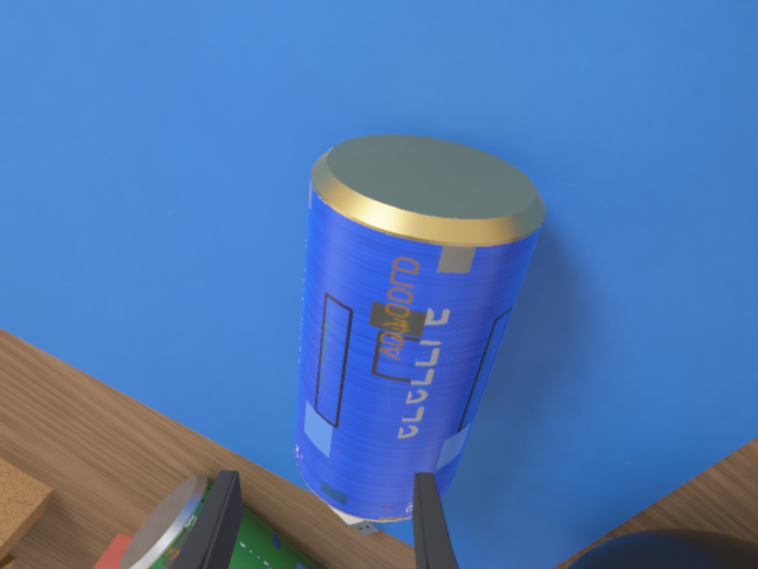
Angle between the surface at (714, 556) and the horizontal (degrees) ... 67°
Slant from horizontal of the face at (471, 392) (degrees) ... 57°
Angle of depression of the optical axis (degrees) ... 55°
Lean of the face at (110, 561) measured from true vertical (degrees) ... 0°
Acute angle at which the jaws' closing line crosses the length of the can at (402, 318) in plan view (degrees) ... 83°
